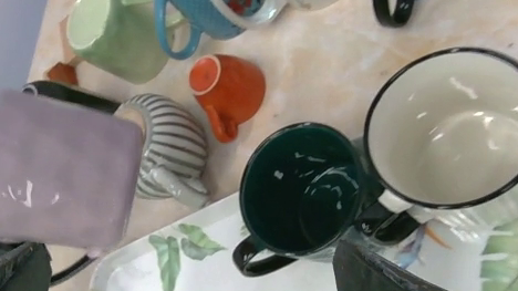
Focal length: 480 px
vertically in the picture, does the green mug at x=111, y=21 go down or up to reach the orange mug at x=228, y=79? down
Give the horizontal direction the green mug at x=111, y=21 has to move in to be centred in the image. right
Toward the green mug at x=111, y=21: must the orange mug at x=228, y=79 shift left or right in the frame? left
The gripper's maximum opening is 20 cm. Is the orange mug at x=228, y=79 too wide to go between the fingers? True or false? false
